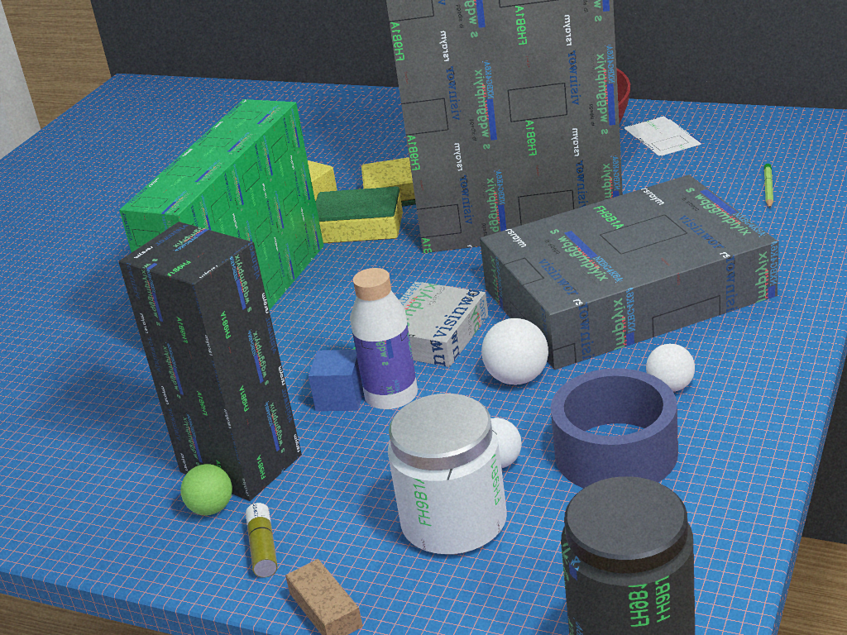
Give the depth of the jar at pixel (447, 474) relative to the camera. [m] A rough figure will do.
I'd say 0.9 meters.

Depth-wise, which is further back, the surface at (128, 27) or the surface at (284, 150)?
The surface at (128, 27) lies farther out.

Where along the depth axis is the surface at (250, 23), counting from the camera, in m? A rough figure will do.
It's 1.7 meters away.

